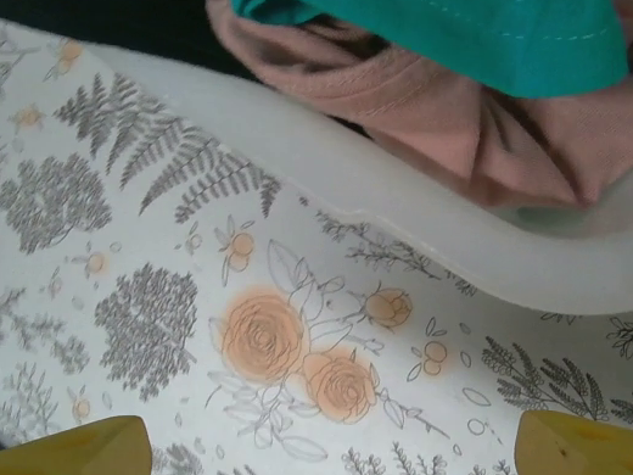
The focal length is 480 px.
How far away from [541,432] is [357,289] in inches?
4.90

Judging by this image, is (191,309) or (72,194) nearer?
(191,309)

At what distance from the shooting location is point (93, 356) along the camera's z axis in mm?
233

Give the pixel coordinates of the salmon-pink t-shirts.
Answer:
[446,96]

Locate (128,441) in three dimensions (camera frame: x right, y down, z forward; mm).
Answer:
(-33, 35, 81)

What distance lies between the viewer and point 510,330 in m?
0.182

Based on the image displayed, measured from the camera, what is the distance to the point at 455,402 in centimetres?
18.3

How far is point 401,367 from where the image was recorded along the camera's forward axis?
191 millimetres

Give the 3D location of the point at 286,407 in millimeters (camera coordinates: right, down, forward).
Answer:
(-13, 73, 202)

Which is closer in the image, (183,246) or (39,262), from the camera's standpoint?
(183,246)

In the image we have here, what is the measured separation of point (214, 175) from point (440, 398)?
14.2 centimetres

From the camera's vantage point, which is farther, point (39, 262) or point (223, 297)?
point (39, 262)

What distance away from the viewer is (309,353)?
0.202m

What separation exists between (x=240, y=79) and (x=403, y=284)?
11.2 centimetres

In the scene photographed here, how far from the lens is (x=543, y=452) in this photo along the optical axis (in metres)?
0.078

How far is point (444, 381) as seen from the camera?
0.185m

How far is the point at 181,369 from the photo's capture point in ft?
0.717

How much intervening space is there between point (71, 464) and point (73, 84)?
0.803 feet
